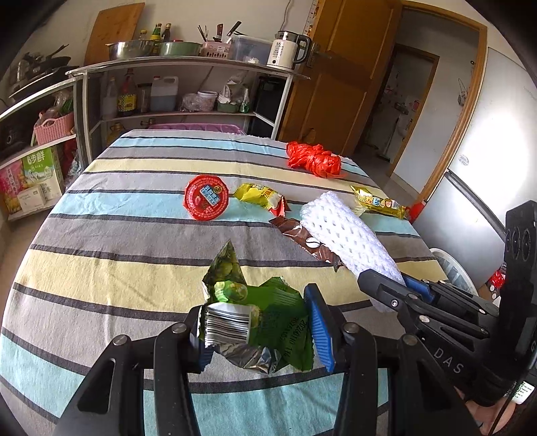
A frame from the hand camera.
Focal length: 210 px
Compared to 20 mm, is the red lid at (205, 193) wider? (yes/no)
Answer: Yes.
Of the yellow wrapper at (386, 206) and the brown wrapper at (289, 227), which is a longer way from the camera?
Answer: The yellow wrapper is farther.
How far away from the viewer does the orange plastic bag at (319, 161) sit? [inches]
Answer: Looks like 12.8 in.
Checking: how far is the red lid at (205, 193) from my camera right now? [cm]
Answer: Its depth is about 19.5 cm.
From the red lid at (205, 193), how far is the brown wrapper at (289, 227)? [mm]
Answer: My estimate is 92 mm.
